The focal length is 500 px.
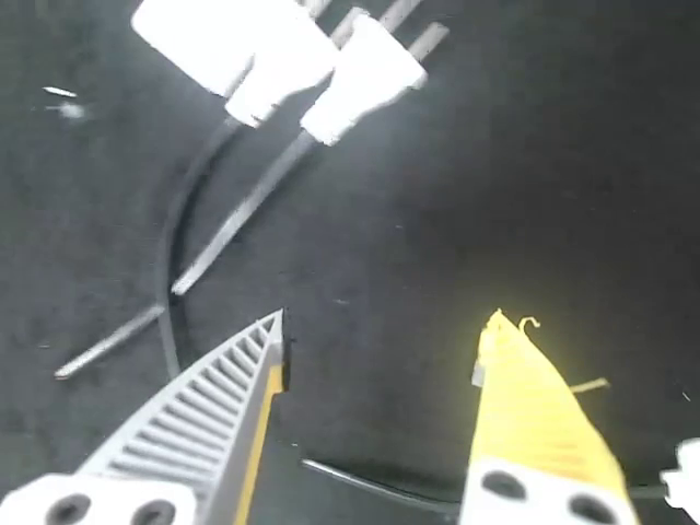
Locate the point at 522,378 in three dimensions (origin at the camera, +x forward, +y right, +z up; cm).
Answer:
(10.5, 3.9, -2.6)

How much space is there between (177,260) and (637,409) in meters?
0.167

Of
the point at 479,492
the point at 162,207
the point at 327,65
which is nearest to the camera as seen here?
the point at 479,492

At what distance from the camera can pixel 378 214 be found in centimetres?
16.8

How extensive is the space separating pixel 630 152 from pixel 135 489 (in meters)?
0.166

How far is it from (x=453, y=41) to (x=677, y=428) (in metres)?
0.151

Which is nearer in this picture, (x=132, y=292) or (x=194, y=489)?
(x=194, y=489)

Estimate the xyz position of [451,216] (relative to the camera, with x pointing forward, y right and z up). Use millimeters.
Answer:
(166, 38, 13)

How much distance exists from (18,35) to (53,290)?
8.9cm

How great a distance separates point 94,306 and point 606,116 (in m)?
0.186

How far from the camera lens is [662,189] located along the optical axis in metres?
0.161

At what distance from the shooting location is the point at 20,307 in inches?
7.28

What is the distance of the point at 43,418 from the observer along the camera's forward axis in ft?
0.625

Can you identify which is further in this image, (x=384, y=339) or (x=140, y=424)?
(x=384, y=339)

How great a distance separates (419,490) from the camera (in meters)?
0.181

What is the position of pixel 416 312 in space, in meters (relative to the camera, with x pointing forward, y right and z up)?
(0.172, 0.027, -0.020)

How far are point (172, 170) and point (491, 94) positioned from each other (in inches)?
4.28

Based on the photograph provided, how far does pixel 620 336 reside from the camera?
16.8cm

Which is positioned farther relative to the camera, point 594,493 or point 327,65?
point 327,65

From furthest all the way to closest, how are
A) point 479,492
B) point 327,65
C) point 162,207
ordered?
point 162,207 > point 327,65 > point 479,492

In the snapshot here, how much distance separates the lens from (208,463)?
0.262 ft

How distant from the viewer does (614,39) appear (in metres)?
0.156

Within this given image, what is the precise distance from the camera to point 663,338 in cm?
16.7
